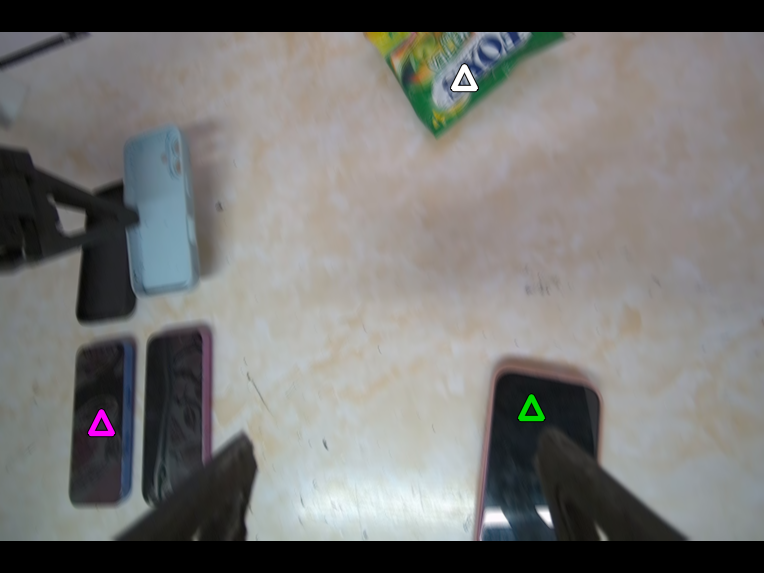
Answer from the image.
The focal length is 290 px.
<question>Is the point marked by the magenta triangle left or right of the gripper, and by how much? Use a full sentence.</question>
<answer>The off-center distance of the point marked by the magenta triangle from the gripper centerline is 29.6 cm left.</answer>
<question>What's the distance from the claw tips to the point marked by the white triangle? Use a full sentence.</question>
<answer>Right now, the point marked by the white triangle is 27.2 cm from the gripper tips.</answer>
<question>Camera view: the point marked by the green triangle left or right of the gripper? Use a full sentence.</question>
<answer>Horizontally, the point marked by the green triangle is offset from the gripper to the right.</answer>
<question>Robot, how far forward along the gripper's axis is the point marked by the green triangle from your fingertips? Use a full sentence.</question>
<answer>Ignoring sideways offset, the point marked by the green triangle is ahead of the fingertips along the gripper's pointing direction by 8.6 cm.</answer>
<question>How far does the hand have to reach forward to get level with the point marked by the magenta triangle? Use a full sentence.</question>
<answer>In the gripper's forward direction, the gap from the tips to the point marked by the magenta triangle measures 14.6 cm.</answer>
